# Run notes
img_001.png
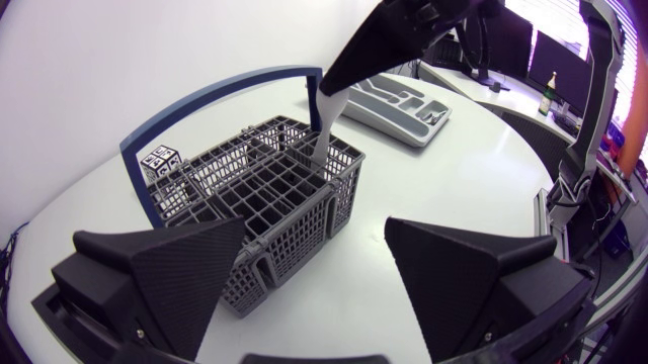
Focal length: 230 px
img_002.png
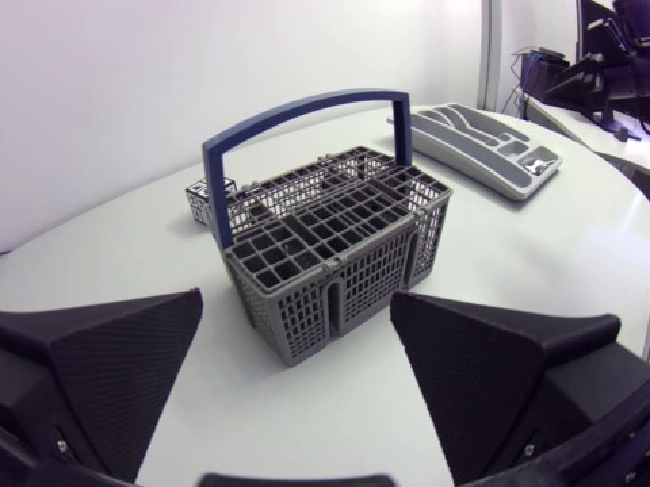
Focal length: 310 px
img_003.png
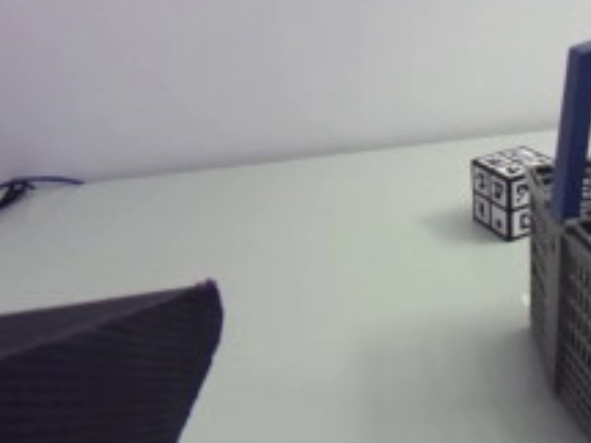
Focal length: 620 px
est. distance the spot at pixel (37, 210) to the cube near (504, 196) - 56.3 cm
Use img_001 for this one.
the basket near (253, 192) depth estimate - 20.6 cm
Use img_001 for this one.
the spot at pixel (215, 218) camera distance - 18.9 cm
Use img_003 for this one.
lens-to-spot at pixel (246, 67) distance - 76.5 cm
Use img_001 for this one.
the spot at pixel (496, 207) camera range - 33.5 cm
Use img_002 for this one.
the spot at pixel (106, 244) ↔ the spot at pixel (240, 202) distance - 34.5 cm
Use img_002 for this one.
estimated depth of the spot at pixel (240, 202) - 29.0 cm
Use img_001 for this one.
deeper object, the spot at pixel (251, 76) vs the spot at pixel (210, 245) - the spot at pixel (251, 76)
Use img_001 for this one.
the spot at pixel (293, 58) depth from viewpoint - 83.0 cm
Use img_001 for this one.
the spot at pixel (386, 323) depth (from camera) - 20.8 cm
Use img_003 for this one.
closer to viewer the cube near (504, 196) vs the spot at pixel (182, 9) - the cube near (504, 196)
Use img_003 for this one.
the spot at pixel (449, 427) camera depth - 34.0 cm
